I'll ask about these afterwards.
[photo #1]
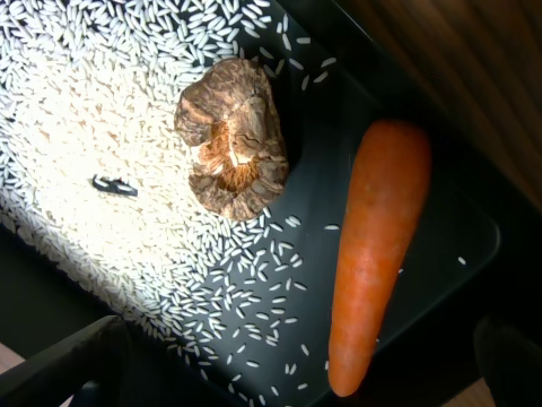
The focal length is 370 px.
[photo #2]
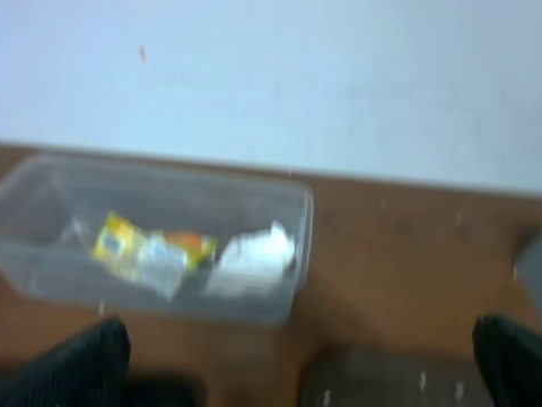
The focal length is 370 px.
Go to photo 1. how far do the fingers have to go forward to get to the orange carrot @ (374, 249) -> 51 millimetres
